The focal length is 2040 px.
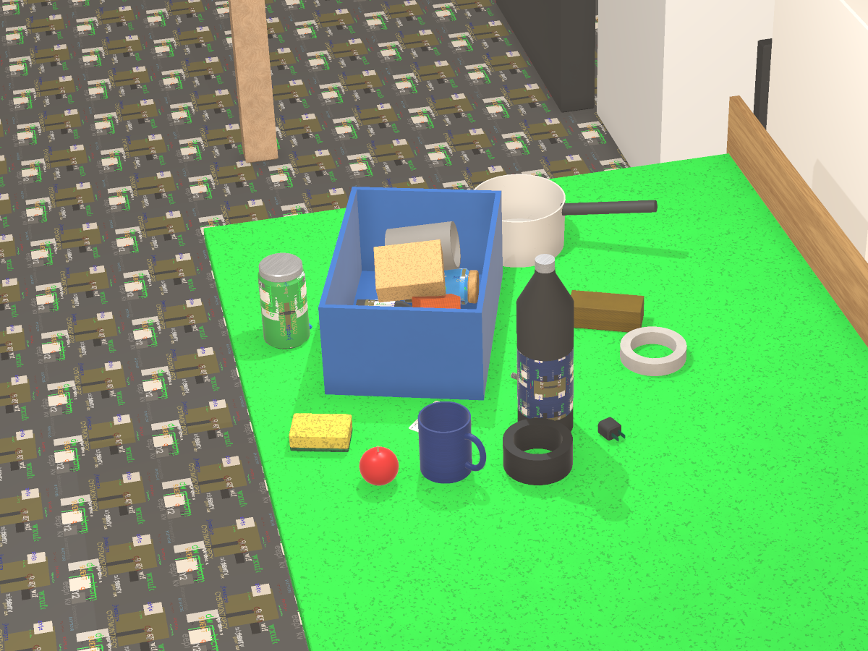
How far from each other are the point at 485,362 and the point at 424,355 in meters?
0.110

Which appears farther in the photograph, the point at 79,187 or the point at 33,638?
the point at 79,187

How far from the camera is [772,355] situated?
336.9cm

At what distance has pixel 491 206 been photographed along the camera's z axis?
3517 mm

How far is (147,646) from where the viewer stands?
3.810 metres

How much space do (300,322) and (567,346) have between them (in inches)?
20.51

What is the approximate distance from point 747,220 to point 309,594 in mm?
1249

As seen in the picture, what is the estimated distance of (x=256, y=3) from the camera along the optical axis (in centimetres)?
508.1

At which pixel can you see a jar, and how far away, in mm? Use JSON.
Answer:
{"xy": [283, 301], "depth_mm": 3369}

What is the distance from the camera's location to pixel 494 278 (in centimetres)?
342.1

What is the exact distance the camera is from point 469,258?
3.582 metres

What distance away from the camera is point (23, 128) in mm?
5526

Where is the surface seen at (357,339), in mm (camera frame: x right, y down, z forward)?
(-122, 23, 3251)

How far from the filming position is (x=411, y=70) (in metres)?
5.736

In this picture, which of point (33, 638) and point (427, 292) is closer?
point (427, 292)

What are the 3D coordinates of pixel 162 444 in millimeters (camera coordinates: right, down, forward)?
(-577, 253, 4327)

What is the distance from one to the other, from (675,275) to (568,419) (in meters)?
0.503

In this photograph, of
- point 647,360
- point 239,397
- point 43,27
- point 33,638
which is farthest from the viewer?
point 43,27
